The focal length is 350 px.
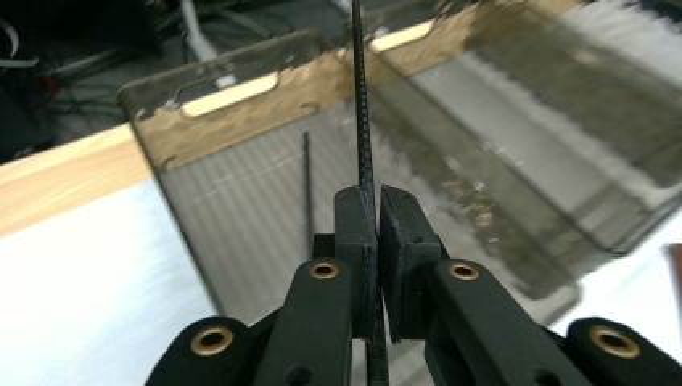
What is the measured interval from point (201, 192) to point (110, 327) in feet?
0.359

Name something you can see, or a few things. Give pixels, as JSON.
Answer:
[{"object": "chopstick", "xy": [359, 103]}]

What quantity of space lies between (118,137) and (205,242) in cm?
15.0

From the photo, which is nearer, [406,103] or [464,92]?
[406,103]

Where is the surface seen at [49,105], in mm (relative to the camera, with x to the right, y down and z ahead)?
(-976, -294, 1156)

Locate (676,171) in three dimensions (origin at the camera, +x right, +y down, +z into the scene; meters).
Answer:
(0.288, -0.019, 0.298)

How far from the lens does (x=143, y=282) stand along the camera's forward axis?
0.775 feet

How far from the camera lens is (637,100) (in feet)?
0.920

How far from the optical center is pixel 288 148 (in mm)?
307

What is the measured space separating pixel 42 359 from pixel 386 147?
0.847 feet

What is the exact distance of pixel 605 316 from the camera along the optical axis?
0.241 metres

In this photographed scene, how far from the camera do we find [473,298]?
64mm

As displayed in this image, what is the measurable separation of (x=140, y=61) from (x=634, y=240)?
5.214 feet

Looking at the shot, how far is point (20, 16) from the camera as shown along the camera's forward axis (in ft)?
3.727

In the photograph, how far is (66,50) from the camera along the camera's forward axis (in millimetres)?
1276

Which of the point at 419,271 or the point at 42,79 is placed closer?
the point at 419,271

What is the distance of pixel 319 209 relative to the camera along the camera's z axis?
0.274m
